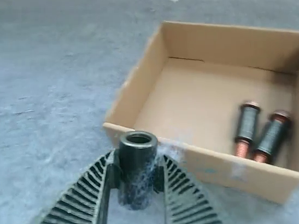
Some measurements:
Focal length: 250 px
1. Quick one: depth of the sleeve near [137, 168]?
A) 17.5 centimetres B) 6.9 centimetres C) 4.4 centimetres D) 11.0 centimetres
D
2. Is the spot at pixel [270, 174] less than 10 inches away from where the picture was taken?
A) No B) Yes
B
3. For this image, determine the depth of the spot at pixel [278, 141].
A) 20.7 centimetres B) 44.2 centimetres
A
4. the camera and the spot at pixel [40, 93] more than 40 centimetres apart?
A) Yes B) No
B
